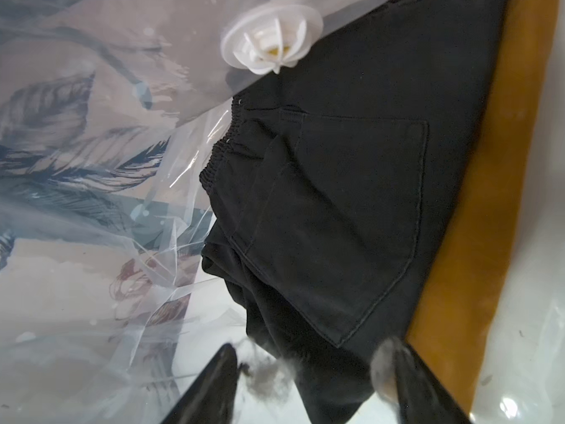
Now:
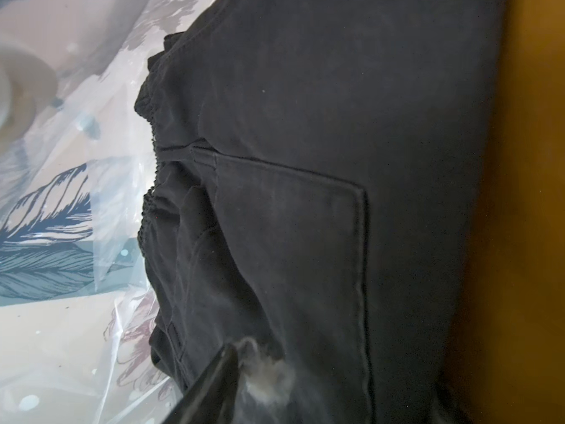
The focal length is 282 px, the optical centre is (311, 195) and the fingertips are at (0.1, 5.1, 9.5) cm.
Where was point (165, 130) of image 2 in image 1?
[256, 97]
